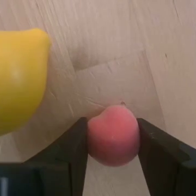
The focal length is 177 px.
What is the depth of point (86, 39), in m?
0.112
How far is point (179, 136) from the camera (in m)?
0.125
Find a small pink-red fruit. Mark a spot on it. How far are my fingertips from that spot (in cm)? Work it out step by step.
Where the fingertips would meet: at (115, 126), depth ≈ 10.9 cm
Small pink-red fruit: at (113, 135), depth ≈ 9.2 cm
Forward = object depth - fingertip depth = 9.2 - 10.9 = -1.7 cm
Right of the fingertips ≈ -0.2 cm
Down from the fingertips ≈ 0.2 cm
Straight-line distance = √(forward² + right² + down²) = √((-1.7)² + (-0.2)² + 0.2²) = 1.7 cm
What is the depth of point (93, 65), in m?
0.113
